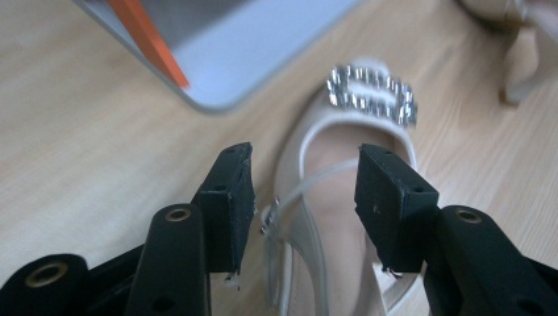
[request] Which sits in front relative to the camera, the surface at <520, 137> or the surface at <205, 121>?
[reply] surface at <205, 121>
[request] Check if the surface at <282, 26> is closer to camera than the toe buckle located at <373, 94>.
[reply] no
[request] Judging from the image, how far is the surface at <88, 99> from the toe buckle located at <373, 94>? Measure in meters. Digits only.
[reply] 0.189
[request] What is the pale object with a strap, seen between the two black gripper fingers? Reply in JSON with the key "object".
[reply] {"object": "shoe"}
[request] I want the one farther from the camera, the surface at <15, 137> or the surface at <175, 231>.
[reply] surface at <15, 137>
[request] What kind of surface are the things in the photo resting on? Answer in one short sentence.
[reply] They are on a light brown surface that looks like wood.
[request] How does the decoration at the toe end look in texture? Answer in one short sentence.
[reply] It is sparkly and silvery, as if covered in small shiny stones.
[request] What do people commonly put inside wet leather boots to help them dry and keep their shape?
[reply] Crumpled newspaper
